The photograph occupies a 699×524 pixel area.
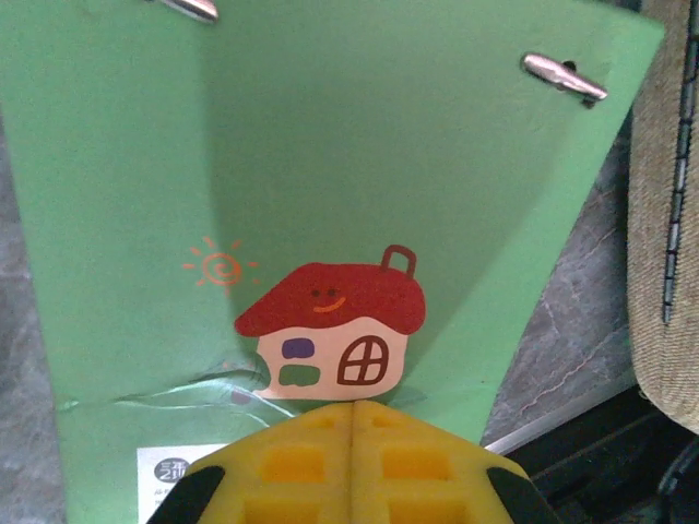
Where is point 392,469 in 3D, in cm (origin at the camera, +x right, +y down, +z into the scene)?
(0.7, 3.6, 7.2)

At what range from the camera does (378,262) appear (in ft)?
0.271

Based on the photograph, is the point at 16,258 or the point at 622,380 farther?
the point at 622,380

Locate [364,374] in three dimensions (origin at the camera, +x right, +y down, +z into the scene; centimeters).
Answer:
(0.2, 2.5, 9.2)

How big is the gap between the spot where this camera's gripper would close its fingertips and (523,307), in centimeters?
4.6

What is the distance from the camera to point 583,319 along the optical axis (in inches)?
4.44

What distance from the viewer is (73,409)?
0.084 meters

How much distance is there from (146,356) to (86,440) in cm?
2.5

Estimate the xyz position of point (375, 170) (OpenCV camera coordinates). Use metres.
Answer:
(0.004, -0.015, 0.075)

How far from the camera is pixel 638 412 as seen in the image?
5.15 inches

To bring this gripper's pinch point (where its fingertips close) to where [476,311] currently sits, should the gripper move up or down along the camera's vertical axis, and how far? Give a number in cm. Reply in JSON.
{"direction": "up", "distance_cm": 2.4}

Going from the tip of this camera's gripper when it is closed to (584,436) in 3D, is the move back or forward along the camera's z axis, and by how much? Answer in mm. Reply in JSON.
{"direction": "forward", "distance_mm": 38}

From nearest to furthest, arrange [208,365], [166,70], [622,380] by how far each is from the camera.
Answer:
[166,70]
[208,365]
[622,380]

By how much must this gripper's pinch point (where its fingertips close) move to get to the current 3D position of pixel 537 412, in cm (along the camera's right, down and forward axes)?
(5.4, 1.0, 3.1)

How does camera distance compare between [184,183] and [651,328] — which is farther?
[651,328]

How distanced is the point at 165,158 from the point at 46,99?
0.017 m

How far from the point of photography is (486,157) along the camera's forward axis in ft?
0.257

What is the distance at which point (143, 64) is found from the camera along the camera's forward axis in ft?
0.199

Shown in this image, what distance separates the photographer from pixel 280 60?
0.064m

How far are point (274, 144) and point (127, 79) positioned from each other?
0.075 feet

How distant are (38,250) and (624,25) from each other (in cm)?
10.5

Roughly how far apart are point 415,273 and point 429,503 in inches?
1.61

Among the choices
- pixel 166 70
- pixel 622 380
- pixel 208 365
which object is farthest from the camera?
pixel 622 380

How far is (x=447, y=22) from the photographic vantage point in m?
0.067

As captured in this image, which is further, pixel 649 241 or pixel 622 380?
pixel 622 380

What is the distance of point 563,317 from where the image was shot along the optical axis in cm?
11.0
